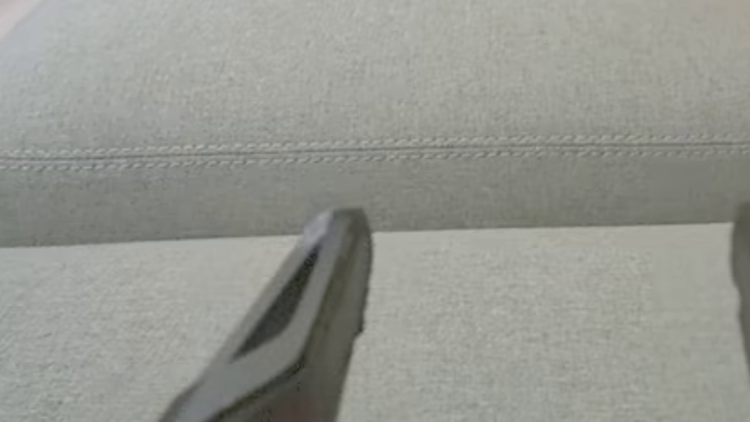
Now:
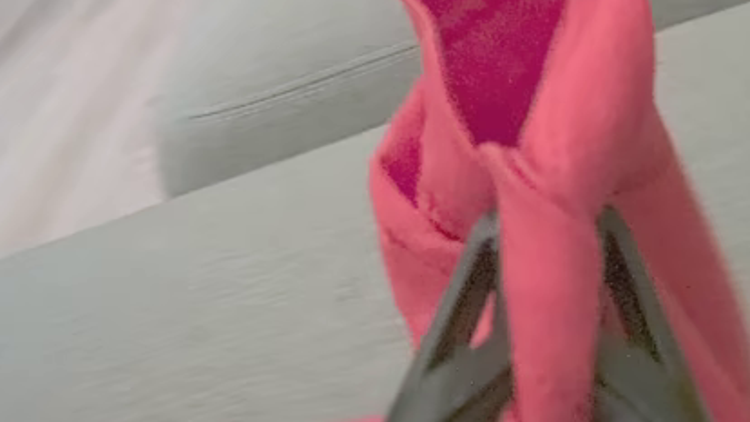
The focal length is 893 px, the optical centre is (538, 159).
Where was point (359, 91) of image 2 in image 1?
[145, 181]
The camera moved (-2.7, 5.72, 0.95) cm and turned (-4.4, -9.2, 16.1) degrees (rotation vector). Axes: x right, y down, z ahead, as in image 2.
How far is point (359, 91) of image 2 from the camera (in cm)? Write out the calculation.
Same point in image 1: (145, 181)
Lens distortion: small
With the camera's turn undone = (145, 181) rotated by (4.4, 9.2, -16.1) degrees = (316, 197)
Parallax in y = 197 - 91 = 106 px
Pixels from centre = 197 - 159 = 38 px
Depth = (focal length * move down - pixels from centre * move ahead) / parallax = (893 * 5.72 - 38 * 0.95) / 106 = (5107.96 - 36.1) / 106 = 5071.86 / 106 = 47.8 cm
